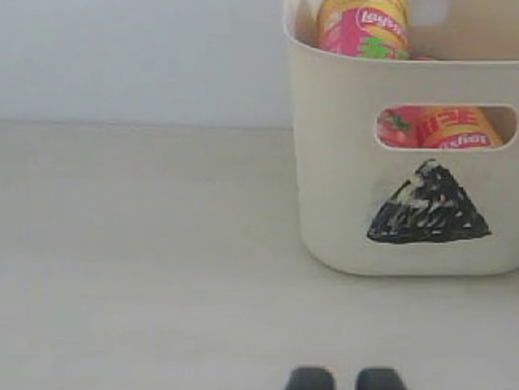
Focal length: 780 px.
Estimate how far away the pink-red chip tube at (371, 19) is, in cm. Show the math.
True span ≈ 6.7 cm
Opposite edges: (318, 19), (408, 19)
Apparent span = 408 - 318 = 90 px
Depth = focal length × true span / apparent span = 780 × 6.7 / 90 = 58.1 cm
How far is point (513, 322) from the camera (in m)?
0.46
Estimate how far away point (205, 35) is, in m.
0.64
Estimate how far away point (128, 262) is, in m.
0.50
